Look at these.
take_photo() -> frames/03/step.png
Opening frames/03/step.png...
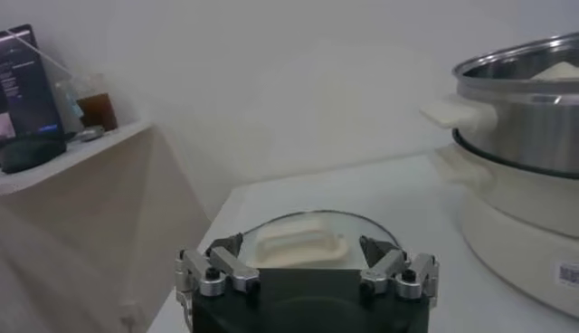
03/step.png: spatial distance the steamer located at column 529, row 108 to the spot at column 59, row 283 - 129.3 centimeters
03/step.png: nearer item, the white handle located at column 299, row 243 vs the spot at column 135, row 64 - the white handle located at column 299, row 243
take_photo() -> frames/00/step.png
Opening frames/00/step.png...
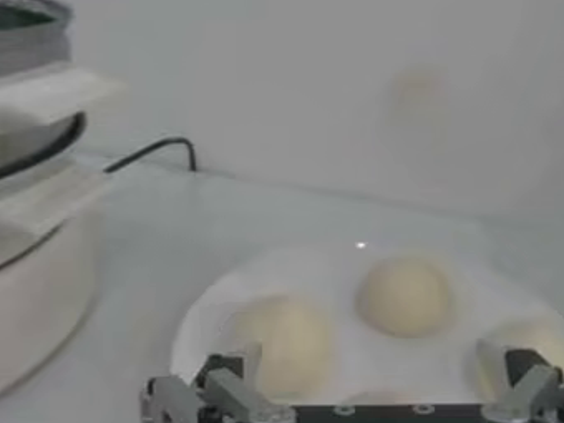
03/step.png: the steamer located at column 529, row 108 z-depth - 22.7 centimeters
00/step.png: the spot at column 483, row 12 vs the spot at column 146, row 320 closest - the spot at column 146, row 320
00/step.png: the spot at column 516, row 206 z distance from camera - 63.3 centimeters
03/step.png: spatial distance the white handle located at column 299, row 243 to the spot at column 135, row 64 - 57.2 centimeters
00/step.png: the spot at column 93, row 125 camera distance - 70.4 centimeters
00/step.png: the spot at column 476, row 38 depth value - 57.5 centimeters
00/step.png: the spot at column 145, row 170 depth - 71.3 centimeters
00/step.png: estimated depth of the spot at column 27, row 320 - 36.2 centimeters
